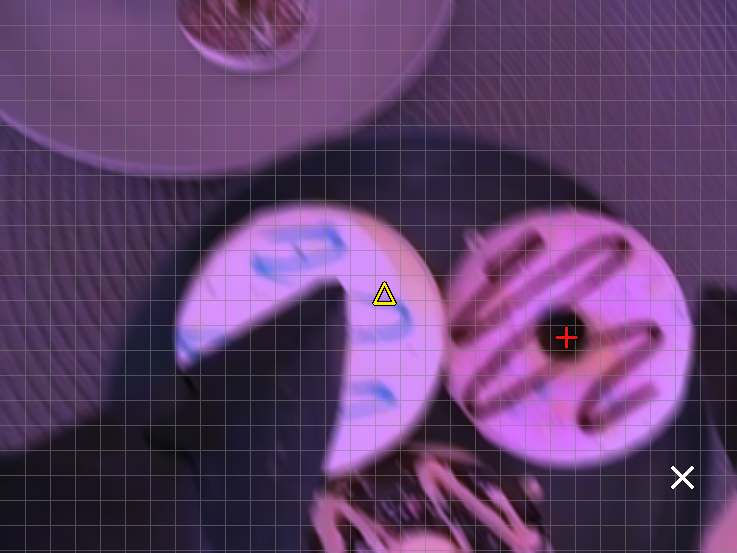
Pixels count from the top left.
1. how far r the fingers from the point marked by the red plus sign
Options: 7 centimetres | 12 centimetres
12 centimetres
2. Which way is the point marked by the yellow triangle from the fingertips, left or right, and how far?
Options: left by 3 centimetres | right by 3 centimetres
left by 3 centimetres
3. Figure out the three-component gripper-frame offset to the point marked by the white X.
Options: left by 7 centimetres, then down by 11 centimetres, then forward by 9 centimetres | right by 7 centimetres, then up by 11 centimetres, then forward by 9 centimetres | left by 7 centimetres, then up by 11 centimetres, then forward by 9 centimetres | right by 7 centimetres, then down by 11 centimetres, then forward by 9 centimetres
right by 7 centimetres, then down by 11 centimetres, then forward by 9 centimetres
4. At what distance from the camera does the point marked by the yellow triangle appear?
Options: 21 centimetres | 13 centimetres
21 centimetres
